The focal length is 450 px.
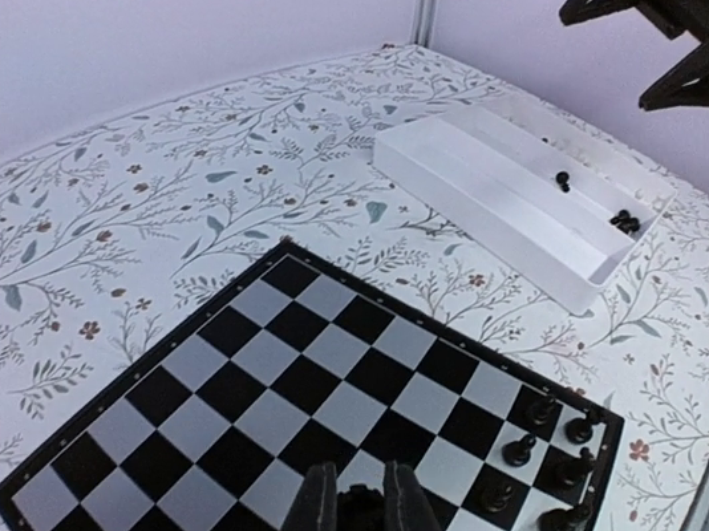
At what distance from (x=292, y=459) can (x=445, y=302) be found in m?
0.170

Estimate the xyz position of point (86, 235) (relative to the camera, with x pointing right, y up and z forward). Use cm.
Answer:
(-24.0, 2.6, 35.7)

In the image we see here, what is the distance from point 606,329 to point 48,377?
0.422m

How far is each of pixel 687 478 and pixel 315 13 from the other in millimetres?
773

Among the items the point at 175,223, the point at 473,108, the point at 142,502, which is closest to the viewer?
the point at 142,502

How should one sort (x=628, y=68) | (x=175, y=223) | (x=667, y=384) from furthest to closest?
1. (x=628, y=68)
2. (x=175, y=223)
3. (x=667, y=384)

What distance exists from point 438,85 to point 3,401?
0.674m

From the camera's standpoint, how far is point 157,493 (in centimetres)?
20.2

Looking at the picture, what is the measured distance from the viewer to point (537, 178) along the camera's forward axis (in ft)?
1.403

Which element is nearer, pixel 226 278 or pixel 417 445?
pixel 417 445

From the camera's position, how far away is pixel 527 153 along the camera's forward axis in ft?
1.675

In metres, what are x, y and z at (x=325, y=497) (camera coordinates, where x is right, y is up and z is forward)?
(-0.005, -0.043, 0.077)

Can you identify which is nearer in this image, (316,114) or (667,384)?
(667,384)

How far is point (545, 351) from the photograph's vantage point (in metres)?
0.311

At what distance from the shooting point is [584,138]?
515 millimetres

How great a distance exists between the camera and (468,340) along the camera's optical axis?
29.5 centimetres

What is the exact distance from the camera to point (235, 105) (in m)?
0.550

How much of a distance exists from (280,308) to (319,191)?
16.2 centimetres

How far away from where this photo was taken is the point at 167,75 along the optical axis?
22.14 inches

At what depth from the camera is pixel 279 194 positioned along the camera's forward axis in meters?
0.419

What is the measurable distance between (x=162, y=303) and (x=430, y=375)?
0.648 ft

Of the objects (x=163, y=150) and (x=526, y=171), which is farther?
(x=163, y=150)

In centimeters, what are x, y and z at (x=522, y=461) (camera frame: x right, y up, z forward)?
(9.4, -11.1, 22.8)
